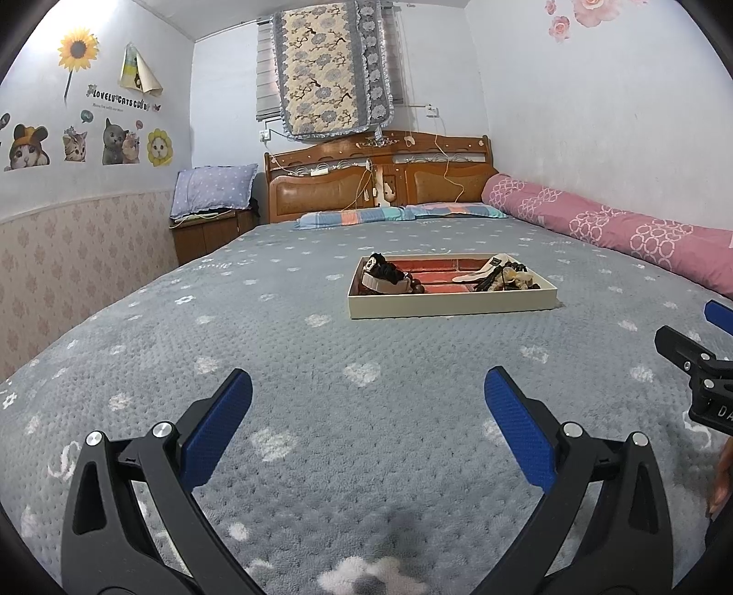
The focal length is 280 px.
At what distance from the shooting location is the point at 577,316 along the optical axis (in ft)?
1.12

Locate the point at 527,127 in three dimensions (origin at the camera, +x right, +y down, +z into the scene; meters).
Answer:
(1.034, -1.057, 1.382)

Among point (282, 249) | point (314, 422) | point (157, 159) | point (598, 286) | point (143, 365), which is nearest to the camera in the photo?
point (314, 422)

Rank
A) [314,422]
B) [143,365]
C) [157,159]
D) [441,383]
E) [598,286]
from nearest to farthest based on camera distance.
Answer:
[314,422], [441,383], [143,365], [598,286], [157,159]

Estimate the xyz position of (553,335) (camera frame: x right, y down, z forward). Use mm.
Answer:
(245, 58, 309)

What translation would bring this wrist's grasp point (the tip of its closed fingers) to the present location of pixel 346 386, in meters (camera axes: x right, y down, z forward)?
(-0.019, 0.057, 0.135)

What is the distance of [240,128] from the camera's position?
1872 mm

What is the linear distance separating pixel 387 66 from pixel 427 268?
198.1 centimetres

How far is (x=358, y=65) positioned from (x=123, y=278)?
221.2 centimetres

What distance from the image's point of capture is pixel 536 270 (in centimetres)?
56.1

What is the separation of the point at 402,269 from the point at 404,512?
51.9 cm

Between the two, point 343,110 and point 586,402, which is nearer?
point 586,402

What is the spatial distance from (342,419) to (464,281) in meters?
0.38

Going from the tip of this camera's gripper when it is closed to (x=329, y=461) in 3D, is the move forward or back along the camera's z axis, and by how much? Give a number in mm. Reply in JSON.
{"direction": "forward", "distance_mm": 47}

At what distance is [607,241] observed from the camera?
736 mm

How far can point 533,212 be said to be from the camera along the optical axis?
1.25 meters

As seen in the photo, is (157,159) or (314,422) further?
(157,159)

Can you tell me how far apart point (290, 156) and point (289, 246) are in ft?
4.19

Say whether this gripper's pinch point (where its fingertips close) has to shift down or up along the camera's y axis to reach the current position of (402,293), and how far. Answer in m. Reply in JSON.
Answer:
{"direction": "up", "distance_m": 0.032}

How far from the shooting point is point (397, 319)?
395mm

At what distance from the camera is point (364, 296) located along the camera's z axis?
395 mm

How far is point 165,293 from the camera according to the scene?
0.59m

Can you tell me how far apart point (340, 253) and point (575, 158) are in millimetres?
1291

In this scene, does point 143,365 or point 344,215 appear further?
point 344,215

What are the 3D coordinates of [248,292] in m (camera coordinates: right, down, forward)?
(-0.240, 0.002, 0.546)

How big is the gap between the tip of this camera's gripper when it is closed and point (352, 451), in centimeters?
10.2

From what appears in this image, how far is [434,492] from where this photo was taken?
143 mm
